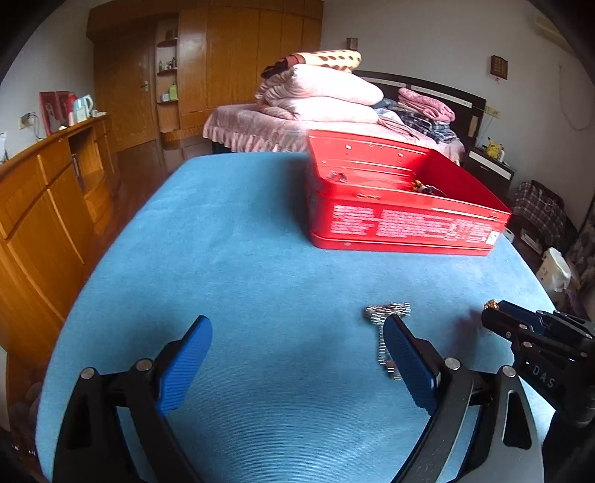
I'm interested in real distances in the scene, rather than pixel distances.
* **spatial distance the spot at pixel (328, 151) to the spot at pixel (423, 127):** 155.5 cm
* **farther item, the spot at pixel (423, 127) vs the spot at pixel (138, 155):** The spot at pixel (138, 155)
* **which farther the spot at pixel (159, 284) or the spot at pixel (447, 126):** The spot at pixel (447, 126)
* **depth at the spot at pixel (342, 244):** 20.9 cm
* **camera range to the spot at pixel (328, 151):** 35.9 cm
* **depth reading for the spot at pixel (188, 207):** 26.1 cm
